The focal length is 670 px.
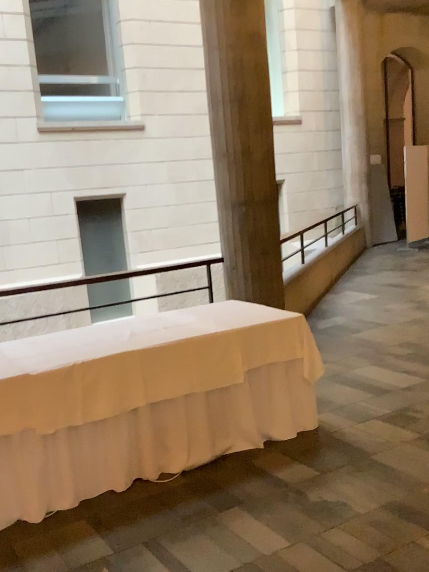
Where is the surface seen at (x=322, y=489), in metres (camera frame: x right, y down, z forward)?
(0.54, 1.02, 3.34)

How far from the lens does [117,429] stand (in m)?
3.55

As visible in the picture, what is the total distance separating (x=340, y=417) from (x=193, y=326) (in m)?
1.14

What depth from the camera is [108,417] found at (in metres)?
3.51

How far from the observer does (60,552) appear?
2990mm

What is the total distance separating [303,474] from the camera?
355 cm

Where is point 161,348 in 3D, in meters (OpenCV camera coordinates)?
(-0.29, 0.34, 3.65)

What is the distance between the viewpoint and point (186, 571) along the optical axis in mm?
2743

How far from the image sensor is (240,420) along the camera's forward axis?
12.9 ft

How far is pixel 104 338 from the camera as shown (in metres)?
3.80

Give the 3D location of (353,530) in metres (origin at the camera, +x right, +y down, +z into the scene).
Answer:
(0.61, 1.08, 2.93)

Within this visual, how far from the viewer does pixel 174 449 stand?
3725mm

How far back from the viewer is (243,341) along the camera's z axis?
3.91 m
